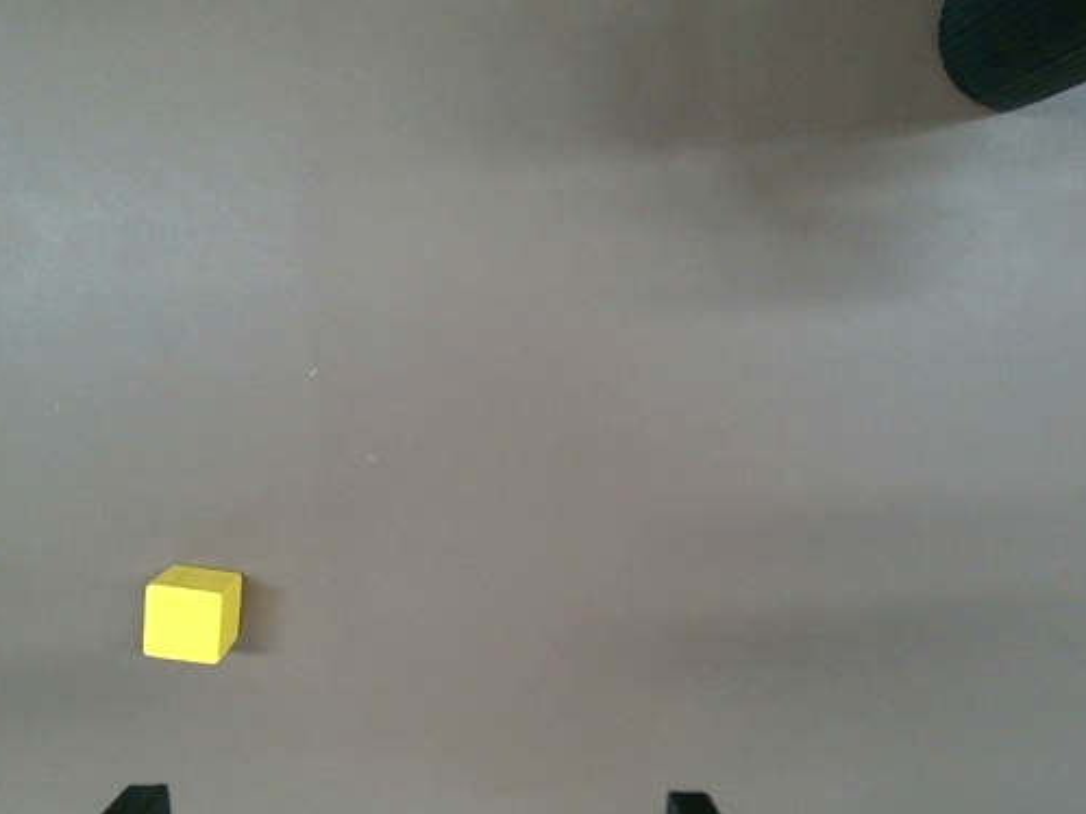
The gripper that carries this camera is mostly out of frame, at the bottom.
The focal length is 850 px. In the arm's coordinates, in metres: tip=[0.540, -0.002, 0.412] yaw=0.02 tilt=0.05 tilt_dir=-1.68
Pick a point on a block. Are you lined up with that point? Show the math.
Block: at (192, 617)
Where the gripper would land: (464, 491)
Gap right in the image ≈ -0.173 m
Gap up in the image ≈ -0.073 m
Image right, in the arm's axes = (cos(yaw), sin(yaw)) = (cos(0.02), sin(0.02)) = (1.000, 0.020)
Image up, in the arm's axes = (-sin(yaw), cos(yaw)) = (-0.020, 1.000)
Move = gap right · image right + gap up · image up = -0.173 · (1.000, 0.020) + (-0.073) · (-0.020, 1.000) = (-0.172, -0.076) m
Goal = tip + move = (0.540, -0.002) + (-0.172, -0.076) = (0.368, -0.078) m
Length of the move = √((-0.172)² + (-0.076)²) = 0.188 m
Lined up (within 0.02 m)? 0.188 ≥ 0.02, so no
